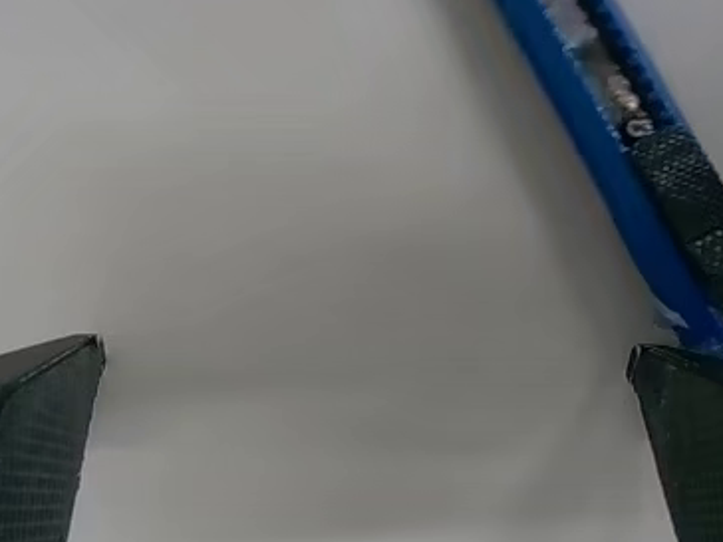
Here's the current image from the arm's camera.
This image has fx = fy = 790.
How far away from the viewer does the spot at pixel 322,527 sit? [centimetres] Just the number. 9.9
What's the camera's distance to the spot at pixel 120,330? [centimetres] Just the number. 10.0
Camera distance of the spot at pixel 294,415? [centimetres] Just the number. 10.1
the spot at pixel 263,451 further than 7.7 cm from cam Yep.
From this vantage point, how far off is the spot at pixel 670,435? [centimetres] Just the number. 9.0
